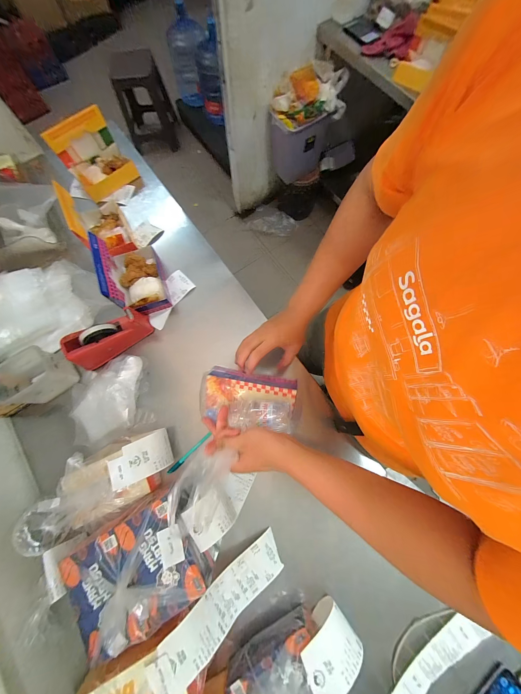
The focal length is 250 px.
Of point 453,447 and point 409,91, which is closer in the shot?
point 453,447

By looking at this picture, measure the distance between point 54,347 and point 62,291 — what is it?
164 mm

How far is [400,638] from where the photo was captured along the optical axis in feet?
1.73

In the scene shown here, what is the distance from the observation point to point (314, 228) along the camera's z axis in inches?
66.73

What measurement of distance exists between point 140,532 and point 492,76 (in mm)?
719

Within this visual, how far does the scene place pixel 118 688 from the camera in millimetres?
409

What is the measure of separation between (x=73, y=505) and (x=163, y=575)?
222mm

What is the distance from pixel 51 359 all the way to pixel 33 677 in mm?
548

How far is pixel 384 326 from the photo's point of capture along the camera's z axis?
0.914 ft

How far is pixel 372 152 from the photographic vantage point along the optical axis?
1.48m

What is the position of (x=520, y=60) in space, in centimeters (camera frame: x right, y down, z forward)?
(15.8, -17.5, 15.0)

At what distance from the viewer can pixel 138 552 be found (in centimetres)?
45.8

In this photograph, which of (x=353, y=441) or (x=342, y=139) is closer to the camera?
(x=353, y=441)

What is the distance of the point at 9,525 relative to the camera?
506 mm

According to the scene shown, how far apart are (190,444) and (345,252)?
557 mm

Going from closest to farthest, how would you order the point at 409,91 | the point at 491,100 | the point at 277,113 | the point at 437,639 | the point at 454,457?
the point at 491,100, the point at 454,457, the point at 437,639, the point at 409,91, the point at 277,113

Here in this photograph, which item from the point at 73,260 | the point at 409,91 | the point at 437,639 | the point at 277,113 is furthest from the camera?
the point at 277,113

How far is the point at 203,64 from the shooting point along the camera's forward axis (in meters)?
1.43

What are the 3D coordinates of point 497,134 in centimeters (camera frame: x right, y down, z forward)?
(16.0, -14.4, 16.8)

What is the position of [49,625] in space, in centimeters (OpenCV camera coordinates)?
(-37.7, 49.8, 44.5)

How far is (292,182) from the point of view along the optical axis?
1478 millimetres

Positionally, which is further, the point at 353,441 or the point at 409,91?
the point at 409,91

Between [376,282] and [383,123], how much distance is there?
1653mm
